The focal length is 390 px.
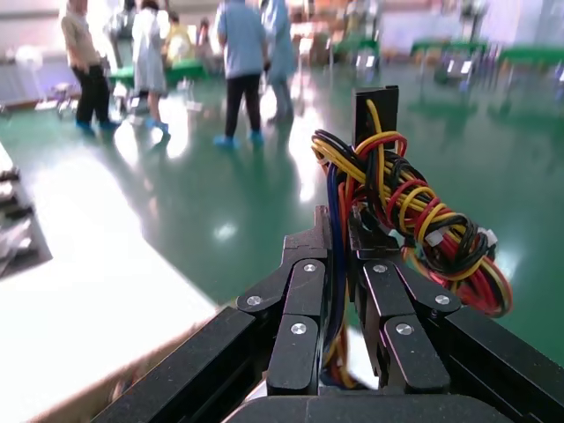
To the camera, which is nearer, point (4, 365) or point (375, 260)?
point (375, 260)

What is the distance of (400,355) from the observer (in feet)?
0.264

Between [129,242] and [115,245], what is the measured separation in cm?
3.8

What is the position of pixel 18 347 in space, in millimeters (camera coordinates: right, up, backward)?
(-522, -272, -797)

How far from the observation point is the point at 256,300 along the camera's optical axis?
0.104 m

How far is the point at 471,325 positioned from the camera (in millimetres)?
88

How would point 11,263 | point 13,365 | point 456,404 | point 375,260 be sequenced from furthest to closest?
point 11,263 > point 13,365 > point 375,260 > point 456,404

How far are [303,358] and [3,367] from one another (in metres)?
0.891

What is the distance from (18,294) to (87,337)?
28.4 cm

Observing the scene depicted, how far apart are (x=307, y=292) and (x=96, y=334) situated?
0.837 meters

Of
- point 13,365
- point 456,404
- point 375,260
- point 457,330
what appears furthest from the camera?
point 13,365

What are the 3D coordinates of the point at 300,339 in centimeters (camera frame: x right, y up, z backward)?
(0.4, -2.9, -8.8)

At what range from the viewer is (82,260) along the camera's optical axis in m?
1.075

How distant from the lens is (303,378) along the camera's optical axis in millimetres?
77

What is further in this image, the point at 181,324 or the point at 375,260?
the point at 181,324

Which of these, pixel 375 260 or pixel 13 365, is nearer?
pixel 375 260

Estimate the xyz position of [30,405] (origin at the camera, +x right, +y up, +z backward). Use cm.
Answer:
(-41.9, -32.5, -66.6)

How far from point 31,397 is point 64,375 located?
0.181 ft

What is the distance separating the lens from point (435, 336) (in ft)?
0.315

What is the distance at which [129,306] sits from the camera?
887mm

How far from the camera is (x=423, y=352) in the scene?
8.1cm

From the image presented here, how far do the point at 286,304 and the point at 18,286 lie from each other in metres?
1.108

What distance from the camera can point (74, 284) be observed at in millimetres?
984
